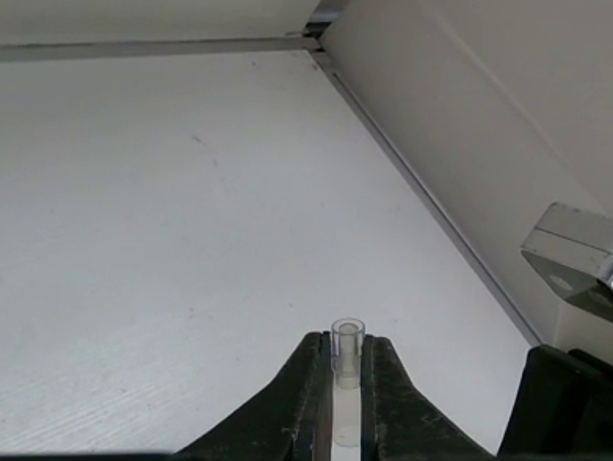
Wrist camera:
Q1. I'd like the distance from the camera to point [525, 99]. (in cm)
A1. About 77.0 cm.

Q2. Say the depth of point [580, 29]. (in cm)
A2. About 70.5 cm.

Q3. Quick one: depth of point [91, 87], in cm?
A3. About 64.1 cm.

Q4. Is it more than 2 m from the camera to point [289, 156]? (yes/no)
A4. No.

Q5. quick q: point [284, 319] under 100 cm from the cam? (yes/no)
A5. Yes.

